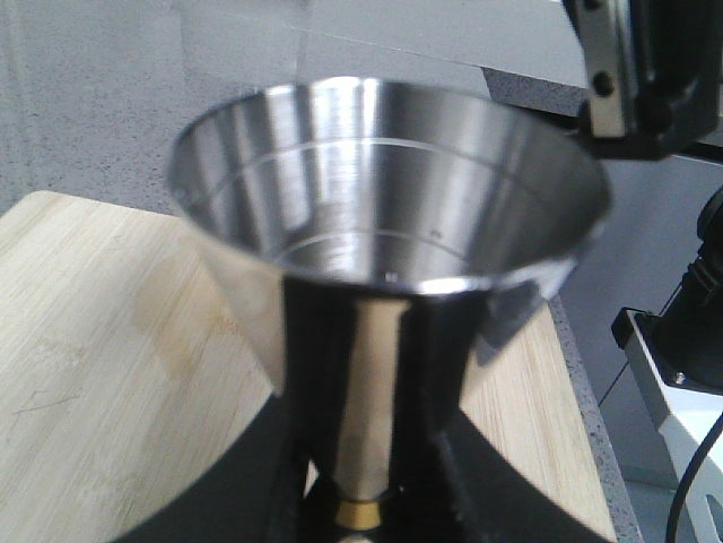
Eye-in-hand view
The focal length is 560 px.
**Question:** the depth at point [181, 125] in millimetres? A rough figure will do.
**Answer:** 425 mm.

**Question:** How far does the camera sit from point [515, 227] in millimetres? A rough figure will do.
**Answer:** 103 mm.

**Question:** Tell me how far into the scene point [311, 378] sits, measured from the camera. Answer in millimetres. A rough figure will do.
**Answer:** 66 mm.

